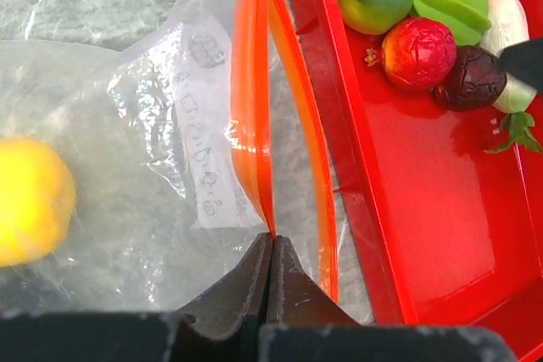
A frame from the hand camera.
Determine whether the red fruit is narrower than 100 mm. Answer: yes
what depth is the red fruit at Answer: Roughly 359 mm.
